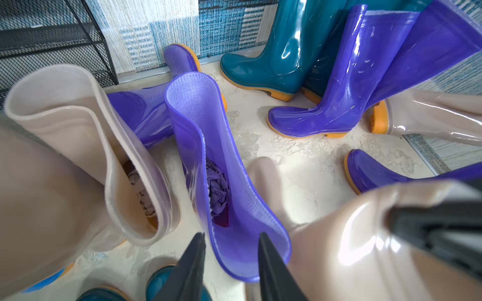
- How far left/right must the TCP travel to sit in line with the short teal boot at (275, 72)? [cm] A rough figure will do.
- It comes to 11 centimetres right.
- How far in the gripper's pointing direction does the short teal boot at (275, 72) lie beyond the fingertips? [cm] A rough figure will do.
- Around 42 centimetres forward.
